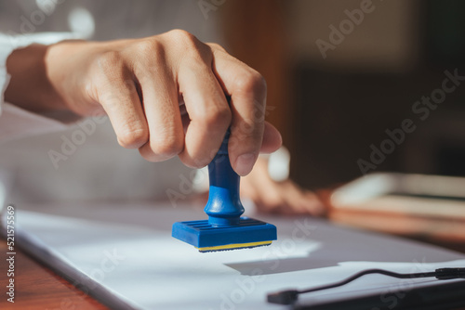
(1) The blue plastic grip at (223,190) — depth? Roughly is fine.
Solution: About 0.44 m.
